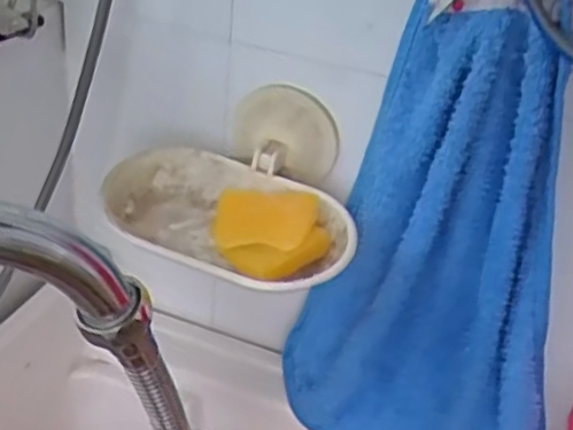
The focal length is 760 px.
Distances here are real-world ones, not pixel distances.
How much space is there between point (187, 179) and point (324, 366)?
0.161 metres

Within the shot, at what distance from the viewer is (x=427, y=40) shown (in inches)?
16.34

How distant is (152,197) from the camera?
17.71 inches

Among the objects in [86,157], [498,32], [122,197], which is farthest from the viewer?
[86,157]

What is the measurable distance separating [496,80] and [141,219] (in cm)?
20.7

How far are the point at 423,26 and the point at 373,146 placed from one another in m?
0.074

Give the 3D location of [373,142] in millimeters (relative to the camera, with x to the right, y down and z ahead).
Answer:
(51, -42, 447)

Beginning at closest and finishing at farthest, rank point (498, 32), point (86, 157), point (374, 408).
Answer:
point (498, 32) → point (374, 408) → point (86, 157)

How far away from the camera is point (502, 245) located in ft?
1.404

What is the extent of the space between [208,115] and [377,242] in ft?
0.464

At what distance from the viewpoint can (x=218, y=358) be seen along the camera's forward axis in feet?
1.830

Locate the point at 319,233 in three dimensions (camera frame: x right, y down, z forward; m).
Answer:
(0.019, 0.010, 0.432)

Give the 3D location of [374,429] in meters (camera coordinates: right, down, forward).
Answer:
(0.058, 0.142, 0.504)

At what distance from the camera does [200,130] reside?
1.715 ft

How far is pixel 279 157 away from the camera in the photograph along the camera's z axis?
45.2cm

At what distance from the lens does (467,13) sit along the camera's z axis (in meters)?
0.394

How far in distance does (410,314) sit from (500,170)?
10.8 cm

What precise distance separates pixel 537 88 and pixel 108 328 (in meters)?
0.253

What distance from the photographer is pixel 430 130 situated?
0.423 meters

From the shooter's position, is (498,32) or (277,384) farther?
(277,384)

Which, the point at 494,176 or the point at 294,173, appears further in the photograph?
the point at 294,173

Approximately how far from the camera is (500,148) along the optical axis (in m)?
0.412

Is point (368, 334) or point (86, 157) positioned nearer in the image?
point (368, 334)
